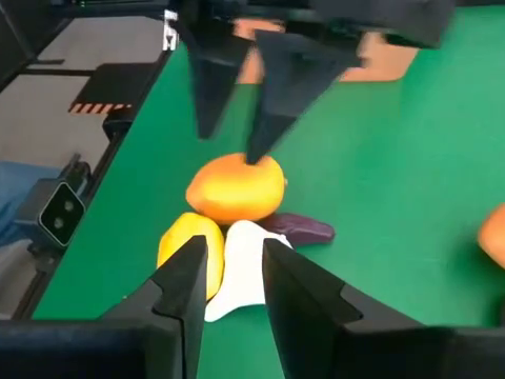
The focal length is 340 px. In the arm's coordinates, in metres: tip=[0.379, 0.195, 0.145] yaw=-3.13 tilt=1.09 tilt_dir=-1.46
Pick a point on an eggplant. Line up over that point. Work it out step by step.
Eggplant: pixel (303, 230)
Going straight down, the gripper lands at: (264, 366)
Error right in the picture ~ 0.039 m
Error up in the picture ~ 0.086 m
Picture right, in the arm's axes = (cos(yaw), sin(yaw)) = (cos(-3.13), sin(-3.13)) = (-1.000, -0.012)
Picture up, in the arm's axes = (-sin(yaw), cos(yaw)) = (0.012, -1.000)
Move = error right * picture right + error up * picture up = 0.039 * (-1.000, -0.012) + 0.086 * (0.012, -1.000) = (-0.038, -0.086) m
New position = tip + move = (0.379, 0.195) + (-0.038, -0.086) = (0.341, 0.109) m
Length of the move = sqrt((-0.038)**2 + (-0.086)**2) = 0.094 m
Lined up before the move (within 0.02 m)? 0.094 >= 0.02, so no
